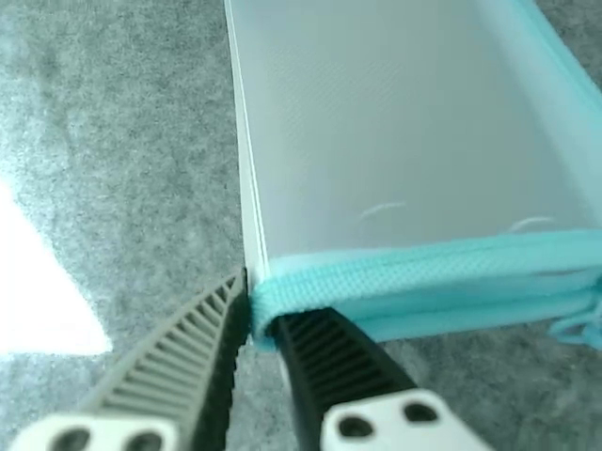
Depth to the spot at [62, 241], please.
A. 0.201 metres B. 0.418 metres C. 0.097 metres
A

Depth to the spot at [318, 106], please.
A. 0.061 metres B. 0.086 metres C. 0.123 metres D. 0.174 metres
D

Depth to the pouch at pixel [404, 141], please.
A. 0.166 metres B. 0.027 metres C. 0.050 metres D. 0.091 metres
A

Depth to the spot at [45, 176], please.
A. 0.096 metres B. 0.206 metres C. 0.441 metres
B

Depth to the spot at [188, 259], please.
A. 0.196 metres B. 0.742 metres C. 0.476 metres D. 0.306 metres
A

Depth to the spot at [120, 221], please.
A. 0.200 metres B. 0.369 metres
A

